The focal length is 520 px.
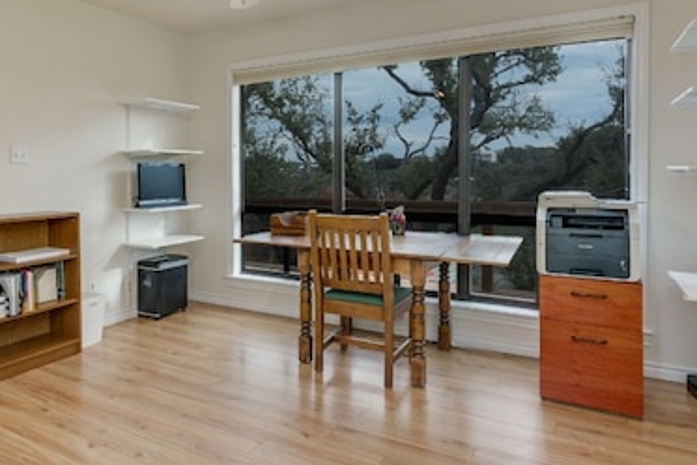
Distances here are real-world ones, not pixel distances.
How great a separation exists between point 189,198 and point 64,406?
2.40m

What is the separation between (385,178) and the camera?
421cm

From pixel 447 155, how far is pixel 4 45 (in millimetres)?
3131

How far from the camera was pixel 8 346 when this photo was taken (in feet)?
10.4

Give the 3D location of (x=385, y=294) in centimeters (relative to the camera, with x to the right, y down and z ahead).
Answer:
(18, 33, 307)

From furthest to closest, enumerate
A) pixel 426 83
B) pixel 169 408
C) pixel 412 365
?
pixel 426 83, pixel 412 365, pixel 169 408

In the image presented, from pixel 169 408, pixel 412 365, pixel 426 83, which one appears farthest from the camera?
pixel 426 83

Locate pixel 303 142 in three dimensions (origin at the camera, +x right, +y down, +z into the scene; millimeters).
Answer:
(-408, -785, 4486)

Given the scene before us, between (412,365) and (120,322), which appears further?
(120,322)

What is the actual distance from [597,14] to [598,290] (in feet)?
5.41

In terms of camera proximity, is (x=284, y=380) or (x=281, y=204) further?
(x=281, y=204)

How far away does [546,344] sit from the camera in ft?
10.0

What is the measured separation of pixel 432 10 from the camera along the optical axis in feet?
12.1

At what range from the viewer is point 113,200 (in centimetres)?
392

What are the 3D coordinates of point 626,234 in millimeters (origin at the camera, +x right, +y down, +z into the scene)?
(1341, -17, 2922)

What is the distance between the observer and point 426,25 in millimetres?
3714

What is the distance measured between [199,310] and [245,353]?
3.77 ft

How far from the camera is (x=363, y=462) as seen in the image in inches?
93.1

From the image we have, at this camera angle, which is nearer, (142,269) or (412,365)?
(412,365)

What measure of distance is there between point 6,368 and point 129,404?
0.86 meters

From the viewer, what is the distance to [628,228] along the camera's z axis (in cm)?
291

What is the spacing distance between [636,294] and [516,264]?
1.08 m

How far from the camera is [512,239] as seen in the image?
12.1 feet
